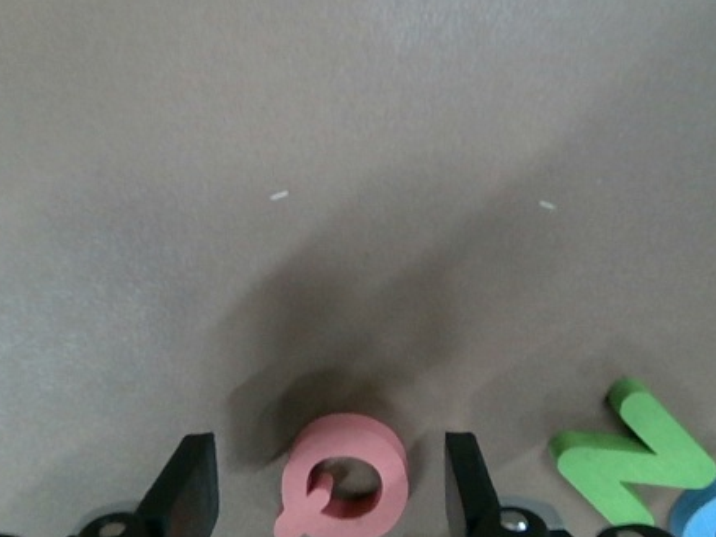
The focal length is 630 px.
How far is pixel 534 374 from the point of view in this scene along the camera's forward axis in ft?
0.53

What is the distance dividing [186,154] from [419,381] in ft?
0.27

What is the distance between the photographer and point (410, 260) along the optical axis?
0.511 feet

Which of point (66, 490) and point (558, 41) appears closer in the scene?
point (558, 41)

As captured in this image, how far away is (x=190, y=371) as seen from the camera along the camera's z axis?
165 mm

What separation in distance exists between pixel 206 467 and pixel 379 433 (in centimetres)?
4.2

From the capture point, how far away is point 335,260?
156 millimetres

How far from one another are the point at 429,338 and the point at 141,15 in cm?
10.4

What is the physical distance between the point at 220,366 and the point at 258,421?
0.02 metres

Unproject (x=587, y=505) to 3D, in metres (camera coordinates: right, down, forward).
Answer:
(0.061, 0.063, 0.170)

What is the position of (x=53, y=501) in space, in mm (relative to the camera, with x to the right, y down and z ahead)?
(-83, 63, 175)

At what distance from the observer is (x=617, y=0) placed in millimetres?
139

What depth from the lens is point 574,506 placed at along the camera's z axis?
17.0 cm

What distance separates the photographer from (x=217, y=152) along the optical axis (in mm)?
151

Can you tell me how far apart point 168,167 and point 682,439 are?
0.467ft

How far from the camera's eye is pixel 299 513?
0.16m

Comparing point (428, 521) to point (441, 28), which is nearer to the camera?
point (441, 28)

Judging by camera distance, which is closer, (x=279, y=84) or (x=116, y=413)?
(x=279, y=84)

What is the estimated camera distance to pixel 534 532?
0.11 metres

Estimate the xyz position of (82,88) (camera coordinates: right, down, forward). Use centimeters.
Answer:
(-6.6, -4.3, 14.9)

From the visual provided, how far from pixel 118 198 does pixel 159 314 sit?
1.21 inches
